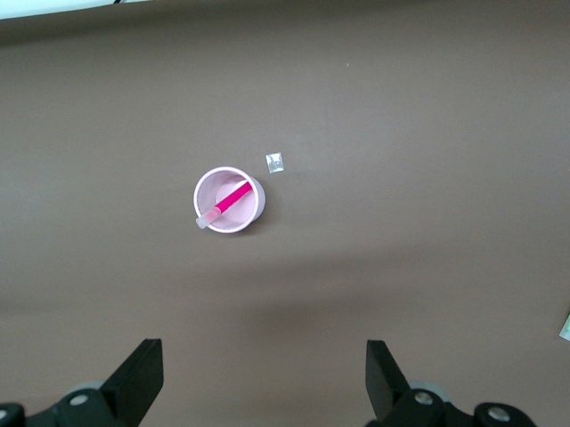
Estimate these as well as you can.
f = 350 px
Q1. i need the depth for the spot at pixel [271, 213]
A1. Close to 557 mm.

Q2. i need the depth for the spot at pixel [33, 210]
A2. Close to 577 mm.

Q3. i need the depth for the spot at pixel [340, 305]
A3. Close to 564 mm.

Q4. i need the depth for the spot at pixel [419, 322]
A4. Close to 560 mm.

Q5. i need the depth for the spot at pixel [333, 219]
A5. Close to 552 mm.

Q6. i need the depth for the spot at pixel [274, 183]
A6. Close to 552 mm.

